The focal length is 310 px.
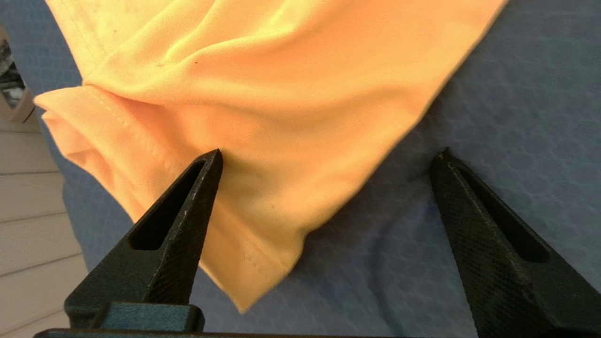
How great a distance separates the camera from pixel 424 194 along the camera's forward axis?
11.8 centimetres

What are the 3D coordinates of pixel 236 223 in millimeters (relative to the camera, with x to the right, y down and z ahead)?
(-26, 20, 125)

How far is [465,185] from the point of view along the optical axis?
0.309 feet

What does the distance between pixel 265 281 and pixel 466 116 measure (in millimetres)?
98

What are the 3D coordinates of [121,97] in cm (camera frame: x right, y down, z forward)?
(-7.7, -3.2, 13.0)

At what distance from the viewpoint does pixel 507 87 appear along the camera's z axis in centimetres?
10.3

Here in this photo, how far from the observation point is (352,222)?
13.0cm

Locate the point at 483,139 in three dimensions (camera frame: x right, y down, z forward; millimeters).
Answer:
(64, -12, 108)

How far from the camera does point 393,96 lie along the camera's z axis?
0.100 m

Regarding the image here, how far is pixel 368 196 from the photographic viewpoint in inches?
4.95

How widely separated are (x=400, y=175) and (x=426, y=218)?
0.76 inches

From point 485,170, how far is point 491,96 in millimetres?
25

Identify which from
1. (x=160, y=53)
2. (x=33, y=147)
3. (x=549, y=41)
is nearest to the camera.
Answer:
(x=549, y=41)

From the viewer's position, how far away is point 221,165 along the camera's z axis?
125 millimetres

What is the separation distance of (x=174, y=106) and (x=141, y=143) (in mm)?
22

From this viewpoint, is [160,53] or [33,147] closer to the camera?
[160,53]

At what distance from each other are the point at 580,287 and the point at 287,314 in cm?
11.4

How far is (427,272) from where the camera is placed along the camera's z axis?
12.1cm

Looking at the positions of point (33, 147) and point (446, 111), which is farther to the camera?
point (33, 147)

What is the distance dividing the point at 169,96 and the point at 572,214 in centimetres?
15.0

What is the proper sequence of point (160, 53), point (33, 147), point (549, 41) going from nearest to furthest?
point (549, 41) → point (160, 53) → point (33, 147)

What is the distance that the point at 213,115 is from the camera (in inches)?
4.77

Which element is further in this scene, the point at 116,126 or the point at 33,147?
the point at 33,147
